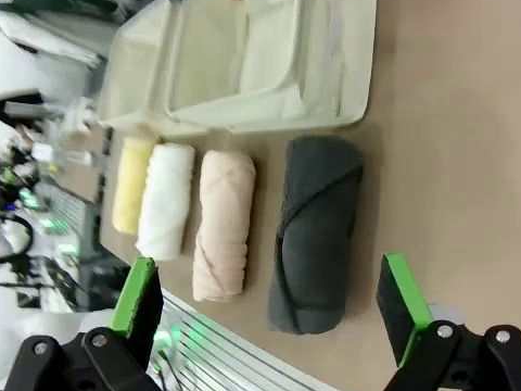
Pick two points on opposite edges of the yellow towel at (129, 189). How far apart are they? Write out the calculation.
Physical size ≈ 20.7 cm
Endpoints: (121, 232), (140, 139)
Apparent size = sqrt((140 - 121)^2 + (232 - 139)^2) = 95 px
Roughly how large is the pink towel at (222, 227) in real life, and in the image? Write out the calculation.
Physical size ≈ 20.6 cm
Endpoints: (215, 299), (230, 154)
Apparent size = sqrt((230 - 215)^2 + (299 - 154)^2) = 146 px
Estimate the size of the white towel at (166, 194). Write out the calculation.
Physical size ≈ 21.1 cm
Endpoints: (156, 260), (175, 144)
Apparent size = sqrt((175 - 156)^2 + (260 - 144)^2) = 118 px
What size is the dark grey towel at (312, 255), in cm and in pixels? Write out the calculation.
Physical size ≈ 20.5 cm
Endpoints: (303, 333), (327, 137)
Apparent size = sqrt((327 - 303)^2 + (333 - 137)^2) = 197 px
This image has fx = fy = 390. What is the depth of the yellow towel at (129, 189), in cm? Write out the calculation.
Distance = focal length * physical size / apparent size = 390 * 20.7 / 95 = 85.0 cm
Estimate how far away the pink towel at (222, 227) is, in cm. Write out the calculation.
Distance = focal length * physical size / apparent size = 390 * 20.6 / 146 = 55.0 cm
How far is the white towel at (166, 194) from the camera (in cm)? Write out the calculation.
Distance = focal length * physical size / apparent size = 390 * 21.1 / 118 = 69.7 cm
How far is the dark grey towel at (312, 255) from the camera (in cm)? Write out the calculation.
Distance = focal length * physical size / apparent size = 390 * 20.5 / 197 = 40.6 cm
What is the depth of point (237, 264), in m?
0.535
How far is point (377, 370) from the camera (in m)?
0.379
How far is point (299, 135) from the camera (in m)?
0.522
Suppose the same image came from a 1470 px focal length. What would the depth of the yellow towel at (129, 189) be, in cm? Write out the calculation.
Distance = focal length * physical size / apparent size = 1470 * 20.7 / 95 = 320.3 cm
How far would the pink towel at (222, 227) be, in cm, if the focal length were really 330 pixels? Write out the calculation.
Distance = focal length * physical size / apparent size = 330 * 20.6 / 146 = 46.6 cm
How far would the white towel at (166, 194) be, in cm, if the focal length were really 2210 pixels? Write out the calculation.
Distance = focal length * physical size / apparent size = 2210 * 21.1 / 118 = 395.2 cm
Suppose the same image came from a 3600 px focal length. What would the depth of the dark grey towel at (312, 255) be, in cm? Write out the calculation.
Distance = focal length * physical size / apparent size = 3600 * 20.5 / 197 = 374.6 cm
